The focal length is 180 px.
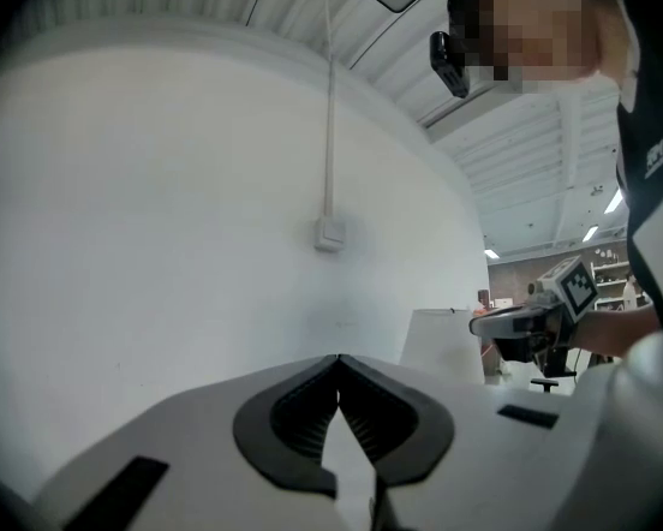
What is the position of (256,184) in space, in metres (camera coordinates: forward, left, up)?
(0.465, 0.210, 0.228)

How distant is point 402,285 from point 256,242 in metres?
0.570

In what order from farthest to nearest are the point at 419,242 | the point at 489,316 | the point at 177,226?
the point at 419,242
the point at 177,226
the point at 489,316

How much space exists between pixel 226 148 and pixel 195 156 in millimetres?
92

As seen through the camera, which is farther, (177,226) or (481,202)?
(481,202)

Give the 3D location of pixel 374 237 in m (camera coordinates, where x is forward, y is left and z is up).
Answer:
(0.663, -0.159, 0.106)

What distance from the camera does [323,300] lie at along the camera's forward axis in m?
0.514

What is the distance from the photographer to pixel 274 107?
0.531 meters

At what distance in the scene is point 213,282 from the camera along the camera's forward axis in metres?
0.377

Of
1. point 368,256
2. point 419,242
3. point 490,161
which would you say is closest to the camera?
point 368,256

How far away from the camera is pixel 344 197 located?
620 millimetres

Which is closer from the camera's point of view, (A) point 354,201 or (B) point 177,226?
(B) point 177,226

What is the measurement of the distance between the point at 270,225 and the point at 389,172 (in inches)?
25.70

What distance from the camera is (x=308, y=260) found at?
0.510 m

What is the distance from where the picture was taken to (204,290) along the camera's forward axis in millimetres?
364

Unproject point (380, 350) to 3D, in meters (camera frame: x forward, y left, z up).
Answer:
(0.591, -0.171, -0.300)

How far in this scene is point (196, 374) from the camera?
31.7cm

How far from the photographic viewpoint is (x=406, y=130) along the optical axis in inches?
40.82

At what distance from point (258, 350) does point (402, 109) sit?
177.5 cm

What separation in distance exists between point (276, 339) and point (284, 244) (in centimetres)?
24.9

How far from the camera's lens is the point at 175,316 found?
32.1 cm

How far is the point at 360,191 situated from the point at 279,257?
418 mm
